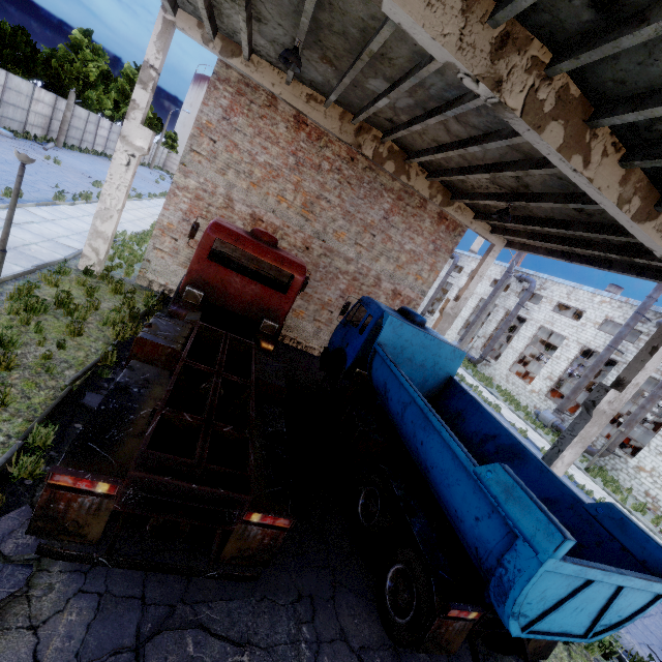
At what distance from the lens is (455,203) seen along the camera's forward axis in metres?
12.4

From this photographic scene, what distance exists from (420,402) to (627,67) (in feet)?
18.4

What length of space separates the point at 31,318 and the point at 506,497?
9.51 metres

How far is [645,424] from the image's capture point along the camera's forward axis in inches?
2347

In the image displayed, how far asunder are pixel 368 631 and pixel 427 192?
12250 millimetres

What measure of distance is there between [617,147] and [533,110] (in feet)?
5.78

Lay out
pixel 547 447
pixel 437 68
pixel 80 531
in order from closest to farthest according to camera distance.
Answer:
pixel 80 531
pixel 437 68
pixel 547 447

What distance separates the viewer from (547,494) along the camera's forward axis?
20.3 ft

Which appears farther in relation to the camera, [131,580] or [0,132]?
[0,132]

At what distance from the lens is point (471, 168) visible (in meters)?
9.41

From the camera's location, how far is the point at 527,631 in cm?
410

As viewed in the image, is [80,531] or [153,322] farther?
[153,322]

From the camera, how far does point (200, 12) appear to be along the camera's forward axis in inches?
340

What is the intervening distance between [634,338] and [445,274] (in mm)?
21010

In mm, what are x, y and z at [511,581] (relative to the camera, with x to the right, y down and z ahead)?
(2088, 2901, 3828)

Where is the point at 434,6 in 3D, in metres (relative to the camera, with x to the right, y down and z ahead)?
(1.32, -4.11, 4.20)

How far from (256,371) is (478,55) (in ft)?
21.4

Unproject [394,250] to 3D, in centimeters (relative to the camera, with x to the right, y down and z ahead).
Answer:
(258, -325, 1343)

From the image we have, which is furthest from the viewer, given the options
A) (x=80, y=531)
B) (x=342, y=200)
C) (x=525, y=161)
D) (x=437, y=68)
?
(x=342, y=200)

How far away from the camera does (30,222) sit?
11961 millimetres

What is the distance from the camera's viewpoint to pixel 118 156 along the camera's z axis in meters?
9.80

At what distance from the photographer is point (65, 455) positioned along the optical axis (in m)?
3.67
